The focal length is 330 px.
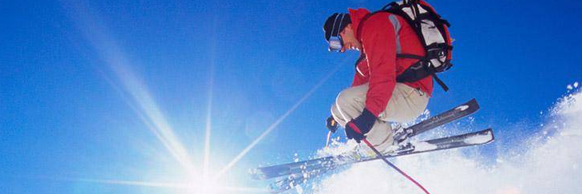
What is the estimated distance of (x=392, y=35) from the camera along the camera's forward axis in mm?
3384

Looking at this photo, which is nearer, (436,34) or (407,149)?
(436,34)

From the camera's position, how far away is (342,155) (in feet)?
19.2

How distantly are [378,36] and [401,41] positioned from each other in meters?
0.43

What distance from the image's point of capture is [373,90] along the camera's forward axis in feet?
11.1

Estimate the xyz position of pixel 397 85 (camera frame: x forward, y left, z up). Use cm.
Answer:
(398, -134, 14)

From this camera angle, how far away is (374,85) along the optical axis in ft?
11.0

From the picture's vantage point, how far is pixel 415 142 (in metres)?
5.77

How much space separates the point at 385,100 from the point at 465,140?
3.01 metres

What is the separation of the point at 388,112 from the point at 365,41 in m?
1.02

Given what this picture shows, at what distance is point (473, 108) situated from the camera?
530cm

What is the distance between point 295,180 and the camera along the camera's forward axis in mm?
6631

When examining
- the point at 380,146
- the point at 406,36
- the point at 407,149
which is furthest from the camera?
the point at 407,149

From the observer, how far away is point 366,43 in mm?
3525

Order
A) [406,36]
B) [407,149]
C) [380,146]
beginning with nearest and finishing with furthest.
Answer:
1. [406,36]
2. [380,146]
3. [407,149]

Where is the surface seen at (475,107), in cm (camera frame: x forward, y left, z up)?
(529, -315, -18)

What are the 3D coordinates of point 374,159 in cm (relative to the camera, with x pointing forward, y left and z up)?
(531, -139, -103)

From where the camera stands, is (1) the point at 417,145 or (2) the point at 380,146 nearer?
(2) the point at 380,146

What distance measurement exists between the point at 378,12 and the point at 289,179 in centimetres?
410

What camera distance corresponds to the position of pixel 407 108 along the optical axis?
4.05 meters

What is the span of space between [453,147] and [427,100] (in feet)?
6.16

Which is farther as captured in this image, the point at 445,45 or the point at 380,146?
the point at 380,146

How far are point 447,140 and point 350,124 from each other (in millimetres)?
2813
